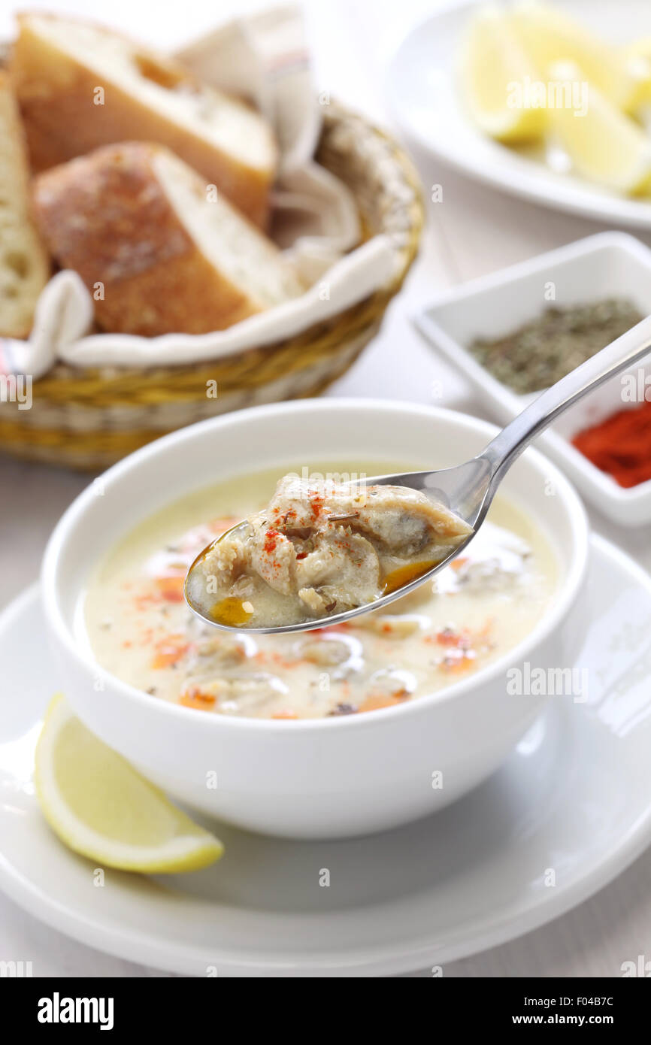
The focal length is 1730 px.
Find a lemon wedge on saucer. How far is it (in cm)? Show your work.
Location: (112, 803)
Edge pixels: (39, 742), (195, 870)
Apparent size = √((195 − 39)² + (870 − 742)²) = 202 px
Real size ≈ 4.5 cm
Distance from the camera = focal length × real size ÷ apparent size = 1730 × 4.5 ÷ 202 = 38.5 cm
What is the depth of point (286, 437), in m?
0.436
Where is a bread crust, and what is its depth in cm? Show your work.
Location: (119, 117)
Edge pixels: (10, 67), (270, 186)
Apparent size = √((270 − 10)² + (186 − 67)²) = 286 px
Real size ≈ 9.1 cm
Distance from the camera = focal length × real size ÷ apparent size = 1730 × 9.1 ÷ 286 = 55.0 cm
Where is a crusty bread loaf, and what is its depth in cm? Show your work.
Location: (158, 243)
Edge pixels: (34, 180), (277, 303)
Apparent size = √((277 − 34)² + (303 − 180)²) = 272 px
Real size ≈ 7.9 cm
Distance from the camera = focal length × real size ÷ apparent size = 1730 × 7.9 ÷ 272 = 50.2 cm
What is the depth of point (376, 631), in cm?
39.6
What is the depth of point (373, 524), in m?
0.390
